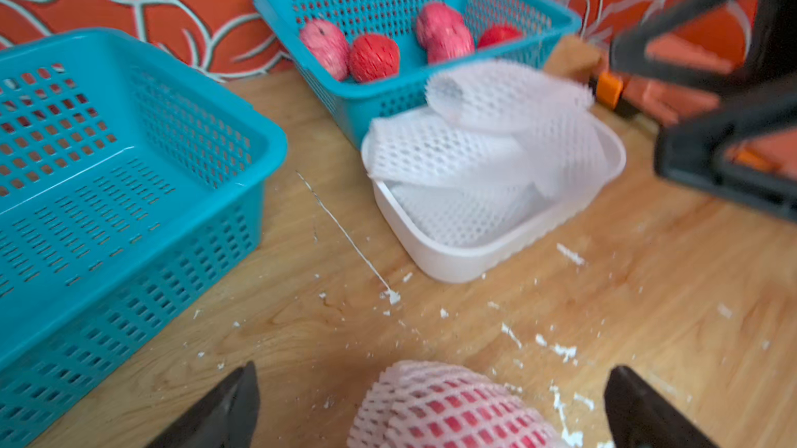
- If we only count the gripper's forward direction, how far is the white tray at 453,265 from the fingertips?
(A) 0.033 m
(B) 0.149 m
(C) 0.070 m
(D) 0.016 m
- (B) 0.149 m
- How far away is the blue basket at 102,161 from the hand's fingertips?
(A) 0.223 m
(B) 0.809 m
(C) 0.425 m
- (C) 0.425 m
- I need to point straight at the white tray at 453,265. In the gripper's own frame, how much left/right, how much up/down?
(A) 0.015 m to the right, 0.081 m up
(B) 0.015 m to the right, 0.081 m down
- (B) 0.015 m to the right, 0.081 m down
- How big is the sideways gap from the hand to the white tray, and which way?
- 0.015 m to the right.
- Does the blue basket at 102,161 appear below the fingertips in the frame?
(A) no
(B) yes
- (A) no
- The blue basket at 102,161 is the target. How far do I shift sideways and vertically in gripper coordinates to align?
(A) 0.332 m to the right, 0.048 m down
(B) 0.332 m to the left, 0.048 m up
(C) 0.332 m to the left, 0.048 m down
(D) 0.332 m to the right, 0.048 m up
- (C) 0.332 m to the left, 0.048 m down
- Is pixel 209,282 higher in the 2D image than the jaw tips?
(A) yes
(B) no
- (A) yes
